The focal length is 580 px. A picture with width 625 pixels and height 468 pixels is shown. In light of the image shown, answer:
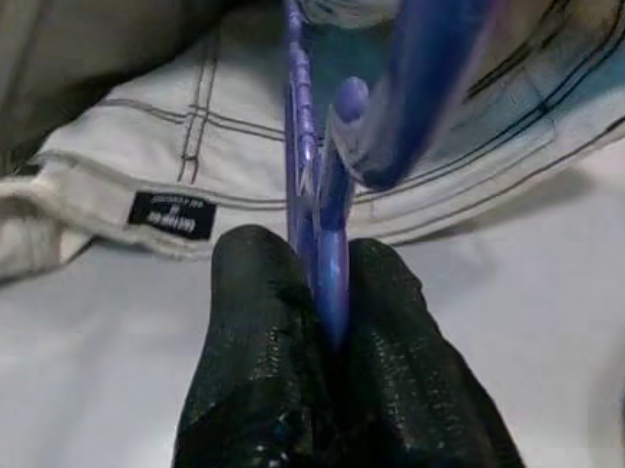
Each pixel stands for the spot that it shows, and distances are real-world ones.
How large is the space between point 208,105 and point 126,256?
0.093 m

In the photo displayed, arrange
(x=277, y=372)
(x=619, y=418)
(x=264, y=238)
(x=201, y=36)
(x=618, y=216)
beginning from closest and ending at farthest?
(x=277, y=372)
(x=264, y=238)
(x=619, y=418)
(x=618, y=216)
(x=201, y=36)

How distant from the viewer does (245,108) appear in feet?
0.997

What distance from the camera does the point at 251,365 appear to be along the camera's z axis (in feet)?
0.204

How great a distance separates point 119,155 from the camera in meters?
0.277

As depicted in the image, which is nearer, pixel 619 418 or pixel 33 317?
pixel 619 418

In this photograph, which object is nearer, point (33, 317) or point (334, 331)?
point (334, 331)

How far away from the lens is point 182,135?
293mm

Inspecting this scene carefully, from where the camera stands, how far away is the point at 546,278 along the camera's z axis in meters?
0.214

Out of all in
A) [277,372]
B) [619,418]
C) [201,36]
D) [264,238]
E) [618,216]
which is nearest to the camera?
[277,372]

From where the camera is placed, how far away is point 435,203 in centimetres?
23.6

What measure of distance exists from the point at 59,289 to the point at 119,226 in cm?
4.0

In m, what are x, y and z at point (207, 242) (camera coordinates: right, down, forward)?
(-0.049, 0.004, 0.262)

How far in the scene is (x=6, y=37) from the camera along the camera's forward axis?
0.876 ft

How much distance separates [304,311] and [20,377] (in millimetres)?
201

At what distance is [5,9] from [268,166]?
14.9 cm

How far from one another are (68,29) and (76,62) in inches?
0.71

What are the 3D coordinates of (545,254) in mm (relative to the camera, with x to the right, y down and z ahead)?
(86, 7, 222)

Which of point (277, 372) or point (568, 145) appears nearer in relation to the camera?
point (277, 372)

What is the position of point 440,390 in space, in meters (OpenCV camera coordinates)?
(0.013, 0.017, 0.063)

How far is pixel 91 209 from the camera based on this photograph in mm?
267

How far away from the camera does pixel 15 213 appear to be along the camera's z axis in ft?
0.857
